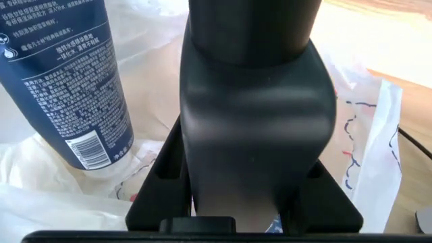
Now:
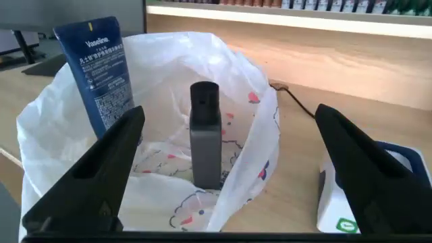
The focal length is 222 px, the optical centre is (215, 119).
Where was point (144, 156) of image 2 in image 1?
[135, 165]
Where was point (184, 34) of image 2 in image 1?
out of view
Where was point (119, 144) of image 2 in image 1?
on the gripper
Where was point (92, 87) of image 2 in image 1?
[10, 53]
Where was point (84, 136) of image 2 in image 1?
[26, 138]
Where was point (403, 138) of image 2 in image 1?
out of view
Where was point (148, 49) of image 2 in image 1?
out of view
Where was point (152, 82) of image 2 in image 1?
[152, 44]
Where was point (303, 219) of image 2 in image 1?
out of view
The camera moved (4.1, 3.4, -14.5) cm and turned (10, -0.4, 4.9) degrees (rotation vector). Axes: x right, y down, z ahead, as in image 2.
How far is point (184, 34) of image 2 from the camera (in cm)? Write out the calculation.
In image 1: out of view, so can't triangulate
Estimated depth ≈ 35.4 cm
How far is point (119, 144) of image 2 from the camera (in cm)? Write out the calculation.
In image 1: it moves with the camera, so can't triangulate
Estimated depth ≈ 9.0 cm
